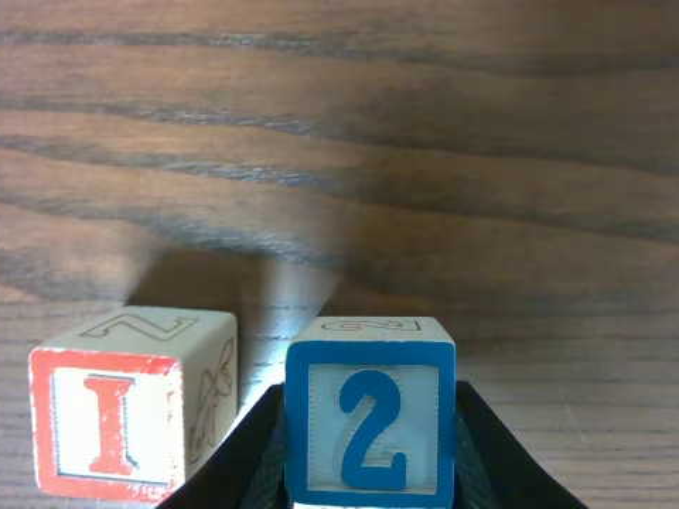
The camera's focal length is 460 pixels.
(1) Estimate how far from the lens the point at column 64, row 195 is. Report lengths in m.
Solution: 0.114 meters.
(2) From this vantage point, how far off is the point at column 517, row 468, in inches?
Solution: 2.4 inches, roughly.
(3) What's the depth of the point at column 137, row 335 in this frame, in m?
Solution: About 0.095 meters from the camera.
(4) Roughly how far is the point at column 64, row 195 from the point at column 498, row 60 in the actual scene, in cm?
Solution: Looks like 10.7 centimeters.
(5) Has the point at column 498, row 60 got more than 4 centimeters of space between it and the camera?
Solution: Yes
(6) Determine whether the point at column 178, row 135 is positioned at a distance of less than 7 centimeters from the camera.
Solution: No
